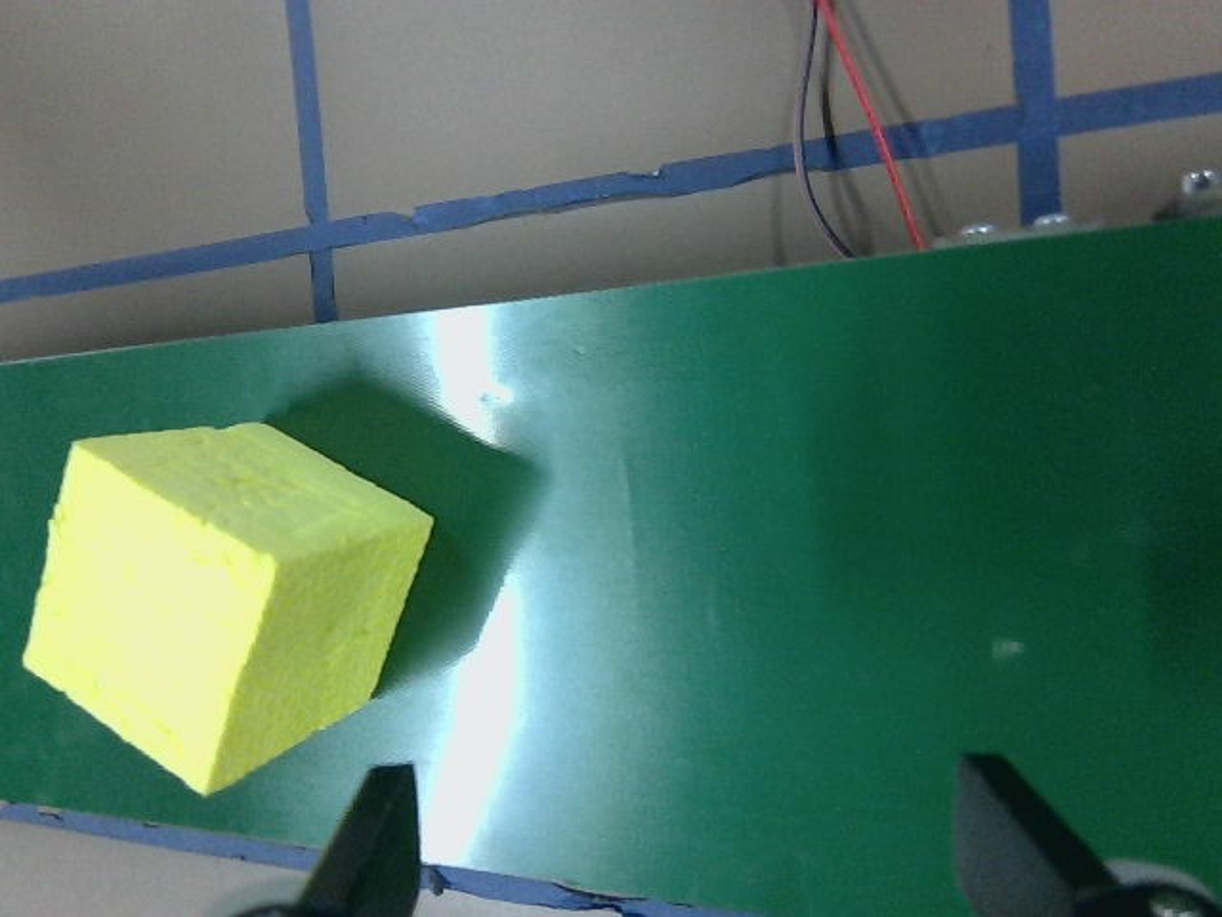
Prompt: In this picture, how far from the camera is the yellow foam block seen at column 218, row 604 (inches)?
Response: Depth: 7.4 in.

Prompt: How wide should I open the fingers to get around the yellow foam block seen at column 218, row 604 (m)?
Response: Just about 0.084 m.

